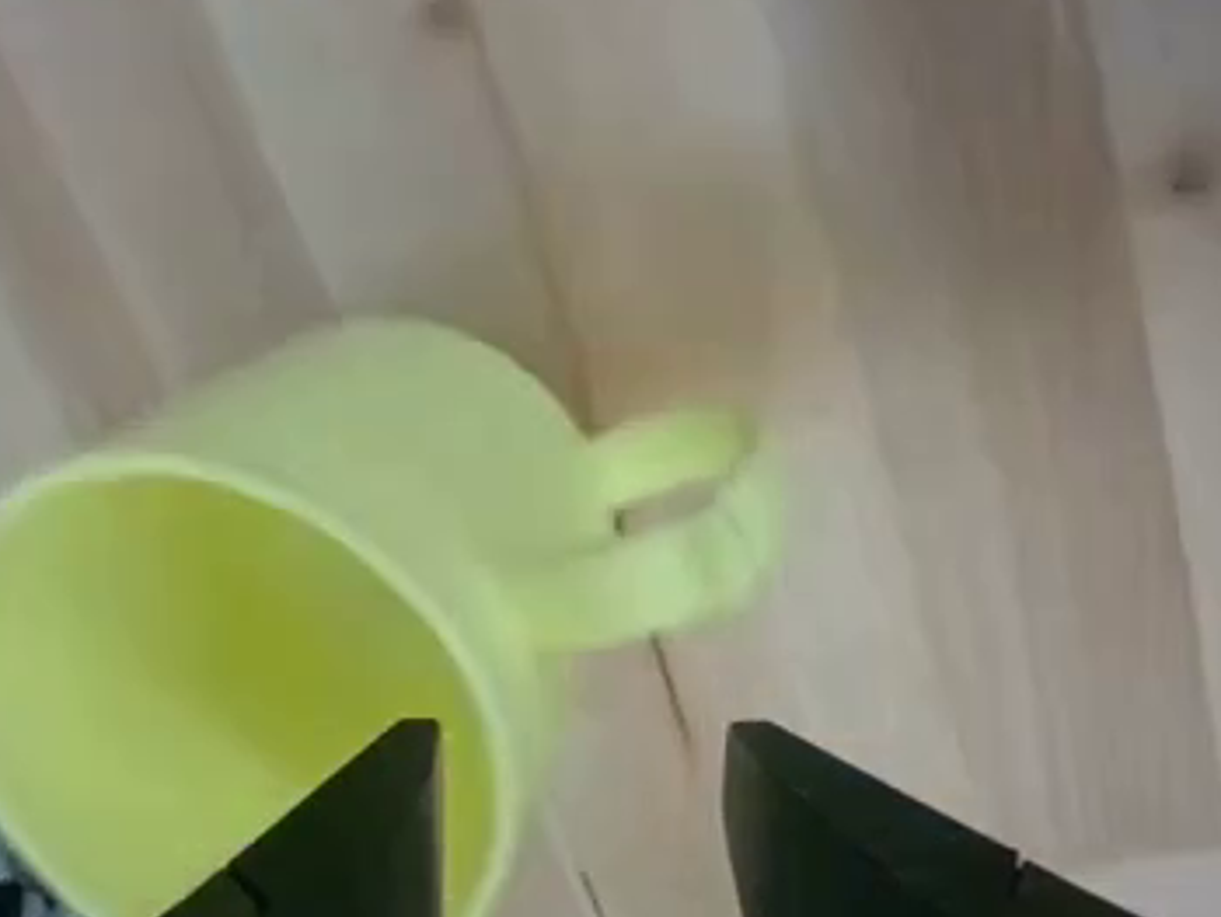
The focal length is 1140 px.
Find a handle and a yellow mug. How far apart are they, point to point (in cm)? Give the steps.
Handle: at (668, 577), depth: about 13.6 cm
Yellow mug: at (319, 566), depth: about 20.2 cm
Gap across the image: about 5.2 cm
Depth gap = 20.2 - 13.6 = 6.6 cm
Total distance = sqrt(gap across the image^2 + depth gap^2) = sqrt(5.2^2 + 6.6^2) = 8.4 cm
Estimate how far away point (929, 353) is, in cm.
18.9
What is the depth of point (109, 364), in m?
0.235
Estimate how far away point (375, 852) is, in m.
0.076
